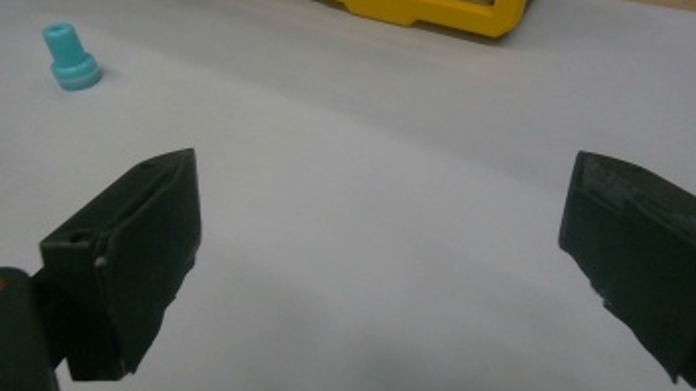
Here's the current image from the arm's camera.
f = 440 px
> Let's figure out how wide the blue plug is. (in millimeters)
23 millimetres
